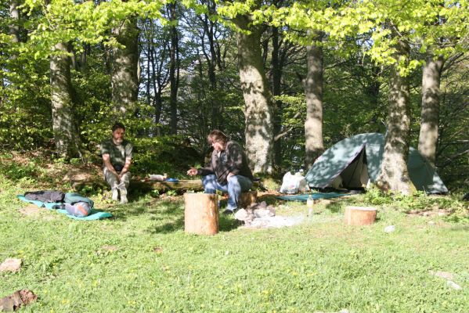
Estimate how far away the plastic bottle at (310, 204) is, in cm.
716.0
